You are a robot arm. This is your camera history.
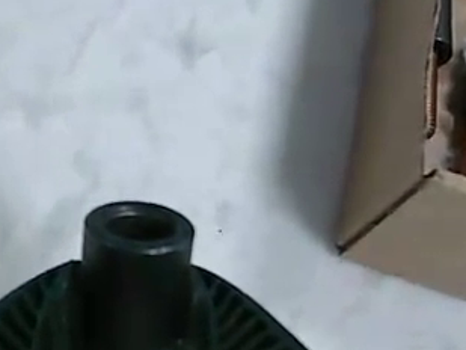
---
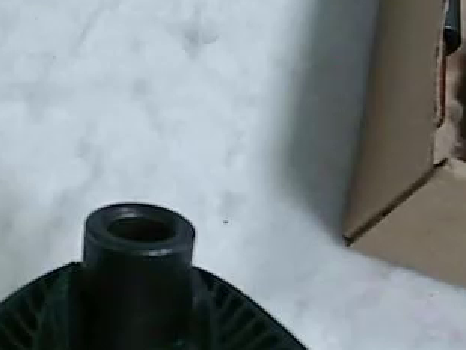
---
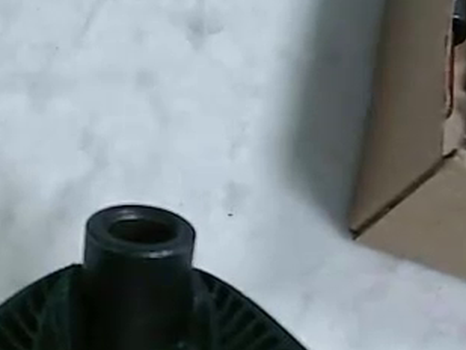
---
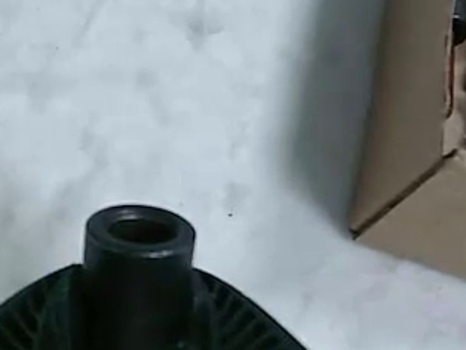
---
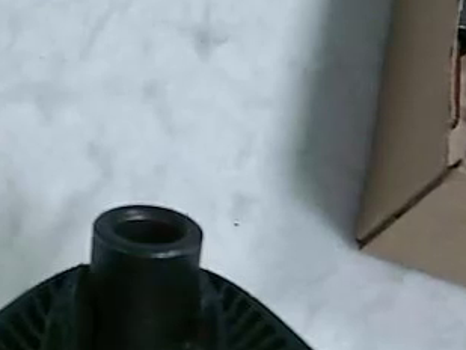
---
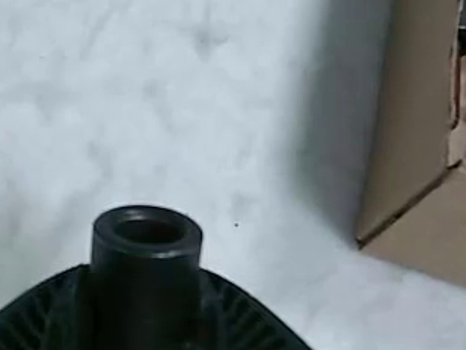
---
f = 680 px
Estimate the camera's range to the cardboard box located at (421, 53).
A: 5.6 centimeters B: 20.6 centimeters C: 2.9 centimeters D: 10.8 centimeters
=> B: 20.6 centimeters
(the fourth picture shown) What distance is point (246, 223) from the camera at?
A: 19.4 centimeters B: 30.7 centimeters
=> A: 19.4 centimeters
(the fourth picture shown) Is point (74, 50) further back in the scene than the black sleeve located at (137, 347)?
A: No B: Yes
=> B: Yes
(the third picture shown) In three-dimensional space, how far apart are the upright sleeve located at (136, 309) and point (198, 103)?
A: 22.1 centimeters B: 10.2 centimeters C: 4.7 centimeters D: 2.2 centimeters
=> B: 10.2 centimeters
